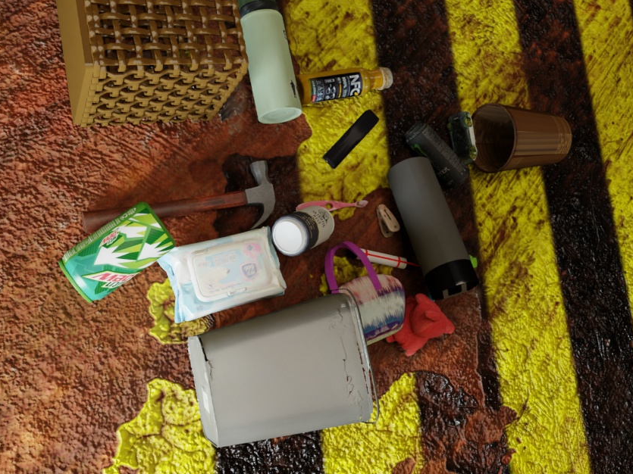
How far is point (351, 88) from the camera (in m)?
1.215
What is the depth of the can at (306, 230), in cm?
111.5
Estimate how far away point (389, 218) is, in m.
1.209
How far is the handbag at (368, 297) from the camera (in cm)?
113.7
